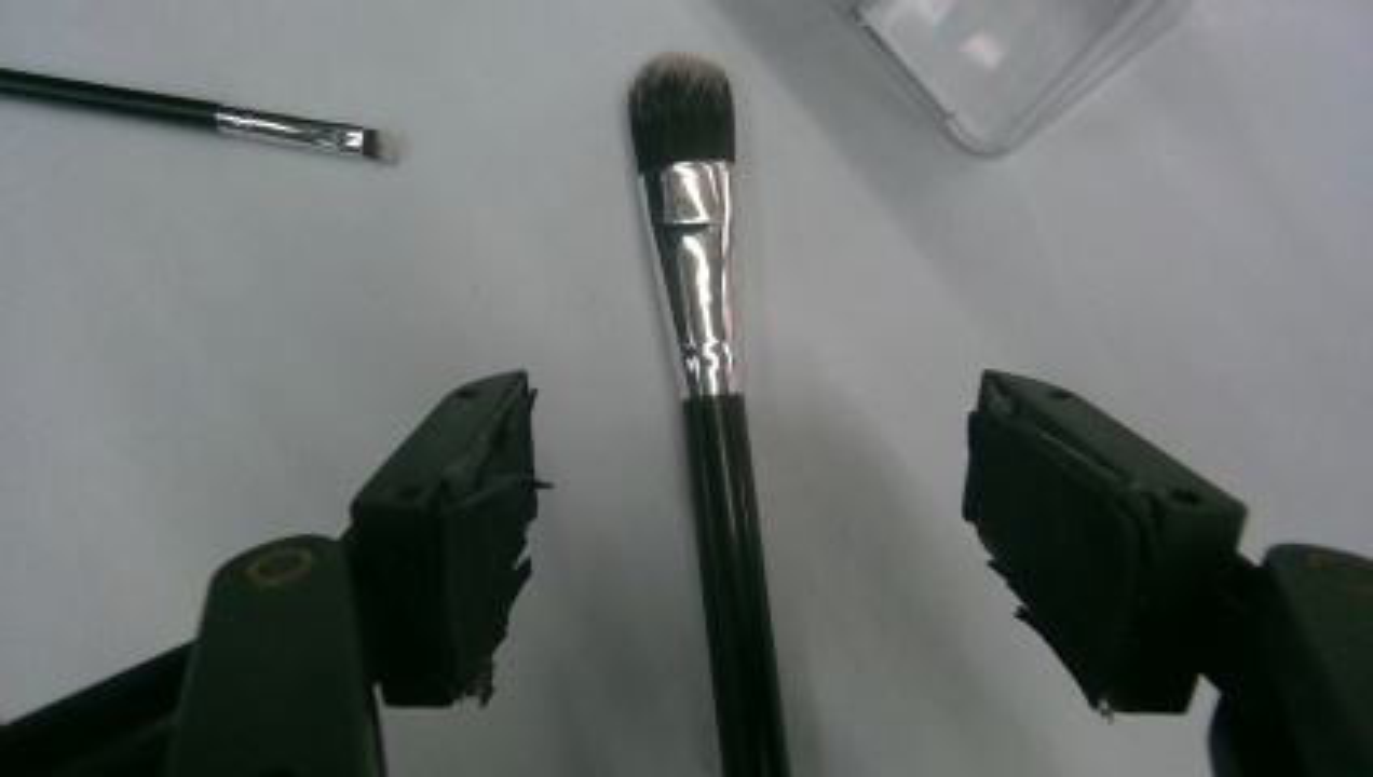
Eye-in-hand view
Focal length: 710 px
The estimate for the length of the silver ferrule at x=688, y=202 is 4.6cm.
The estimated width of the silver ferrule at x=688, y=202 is 1.4cm.
